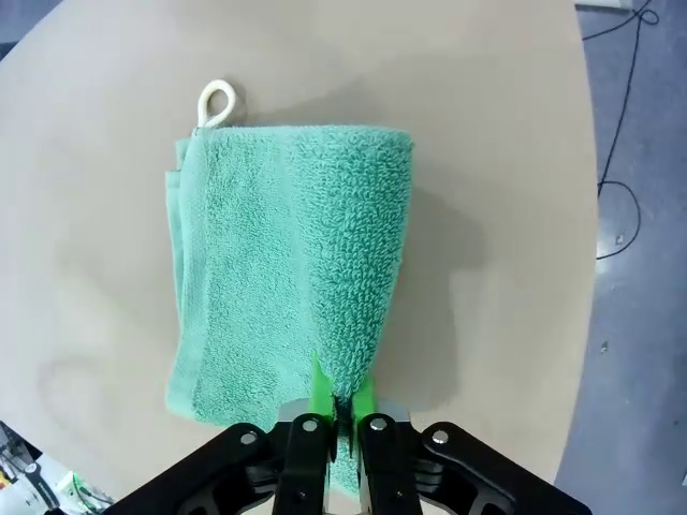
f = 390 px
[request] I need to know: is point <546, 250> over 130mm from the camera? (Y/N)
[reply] Y
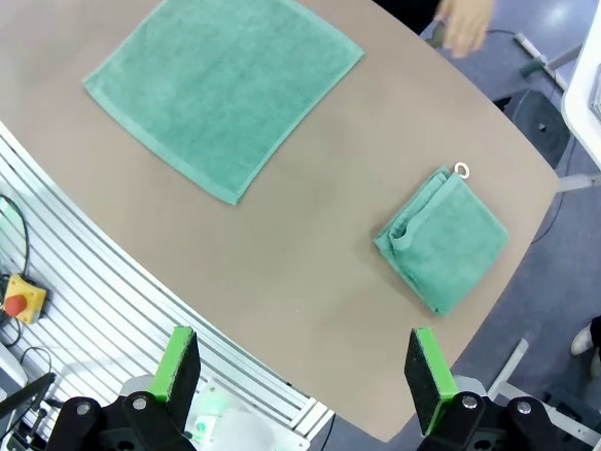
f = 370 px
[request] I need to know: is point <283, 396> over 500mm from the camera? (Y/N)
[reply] Y
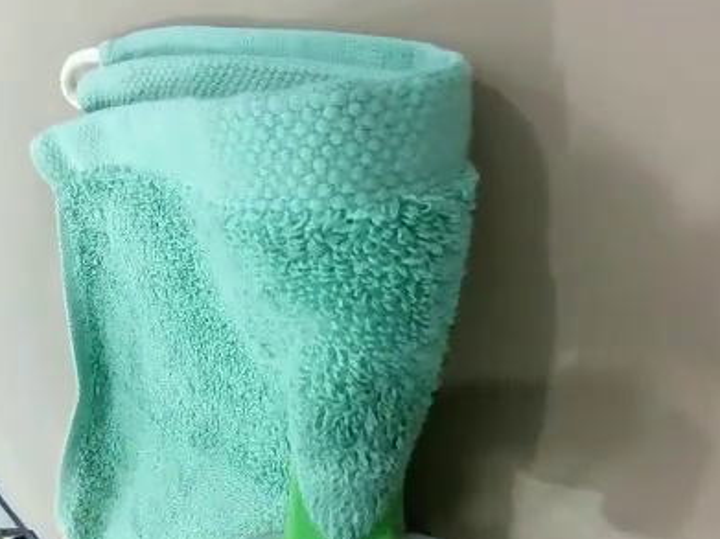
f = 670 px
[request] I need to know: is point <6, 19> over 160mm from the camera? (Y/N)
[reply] Y
